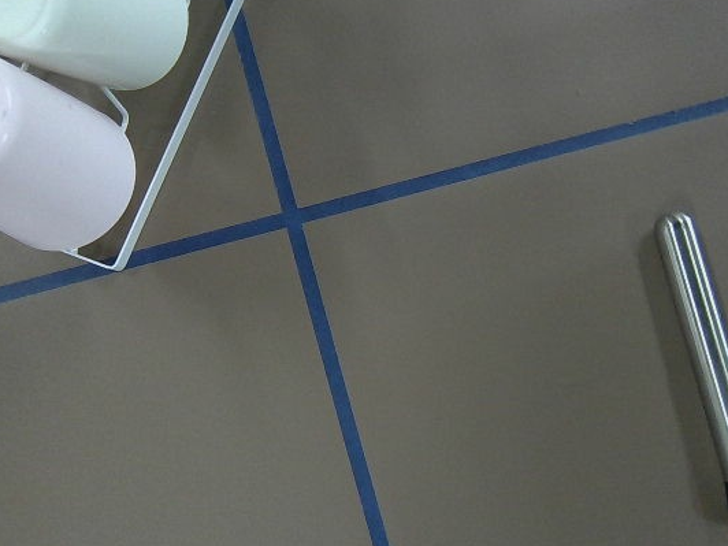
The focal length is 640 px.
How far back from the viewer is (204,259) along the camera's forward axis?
407 mm

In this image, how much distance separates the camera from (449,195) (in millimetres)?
416

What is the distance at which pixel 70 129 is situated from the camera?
10.95 inches

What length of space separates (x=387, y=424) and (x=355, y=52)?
0.243 m

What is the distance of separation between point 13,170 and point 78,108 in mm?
49

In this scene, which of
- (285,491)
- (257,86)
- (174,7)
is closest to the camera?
(174,7)

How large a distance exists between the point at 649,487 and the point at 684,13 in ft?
1.054

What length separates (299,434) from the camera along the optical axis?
1.305 feet

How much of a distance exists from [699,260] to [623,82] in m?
0.130

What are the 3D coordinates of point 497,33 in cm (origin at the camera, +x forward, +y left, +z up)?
(42.7, -8.9, 16.0)

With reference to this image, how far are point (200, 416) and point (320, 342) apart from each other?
8.7 cm

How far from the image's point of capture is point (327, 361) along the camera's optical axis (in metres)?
0.403

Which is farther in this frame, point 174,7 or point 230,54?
point 230,54

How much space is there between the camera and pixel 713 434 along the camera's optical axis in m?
0.395

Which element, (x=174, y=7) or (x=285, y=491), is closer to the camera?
(x=174, y=7)

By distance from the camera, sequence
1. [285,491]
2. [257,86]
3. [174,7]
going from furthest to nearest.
1. [257,86]
2. [285,491]
3. [174,7]

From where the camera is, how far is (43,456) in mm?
392

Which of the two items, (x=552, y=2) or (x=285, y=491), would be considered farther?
(x=552, y=2)

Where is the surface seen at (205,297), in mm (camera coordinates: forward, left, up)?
(405, 99, -16)

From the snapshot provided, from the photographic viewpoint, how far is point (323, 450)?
0.397 metres

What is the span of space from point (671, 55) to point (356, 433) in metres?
0.330

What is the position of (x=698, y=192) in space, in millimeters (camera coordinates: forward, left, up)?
(421, -225, 54)

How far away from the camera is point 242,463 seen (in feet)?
1.296
